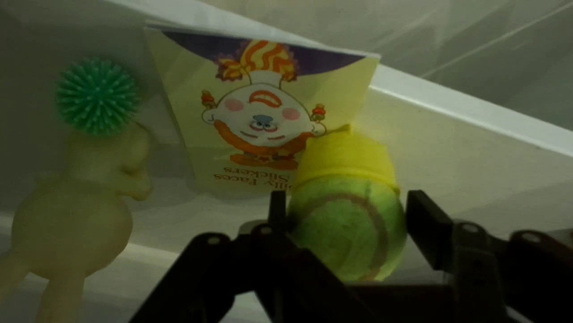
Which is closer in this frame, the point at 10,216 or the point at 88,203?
the point at 88,203

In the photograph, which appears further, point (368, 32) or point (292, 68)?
point (368, 32)

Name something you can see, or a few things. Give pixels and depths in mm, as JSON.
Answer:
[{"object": "tennis ball", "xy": [346, 233], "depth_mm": 145}, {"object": "pale animal toy", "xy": [74, 224], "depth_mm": 169}, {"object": "sticker booklet", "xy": [264, 103], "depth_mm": 173}, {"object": "green spiky ball", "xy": [98, 96], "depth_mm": 157}, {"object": "yellow cup", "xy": [344, 155], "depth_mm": 169}]

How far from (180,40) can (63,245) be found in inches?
4.62

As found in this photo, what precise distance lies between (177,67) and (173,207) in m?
0.20

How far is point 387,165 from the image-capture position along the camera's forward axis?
17.3 cm

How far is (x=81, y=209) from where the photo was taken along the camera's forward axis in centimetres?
17.3

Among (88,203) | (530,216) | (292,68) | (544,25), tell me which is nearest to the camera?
(292,68)

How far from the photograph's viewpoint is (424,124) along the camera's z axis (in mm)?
175

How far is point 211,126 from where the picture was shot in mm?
195

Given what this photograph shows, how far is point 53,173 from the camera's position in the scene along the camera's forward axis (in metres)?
0.19

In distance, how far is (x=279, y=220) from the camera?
13.1 centimetres

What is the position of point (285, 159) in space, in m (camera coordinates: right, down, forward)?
(-0.002, -0.003, 0.219)

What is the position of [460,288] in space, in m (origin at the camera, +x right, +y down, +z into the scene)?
(0.044, 0.032, 0.084)

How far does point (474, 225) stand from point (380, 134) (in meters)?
0.08

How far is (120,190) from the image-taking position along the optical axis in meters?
0.19

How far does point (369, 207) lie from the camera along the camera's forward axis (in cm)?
14.8

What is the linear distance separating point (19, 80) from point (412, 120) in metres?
0.22
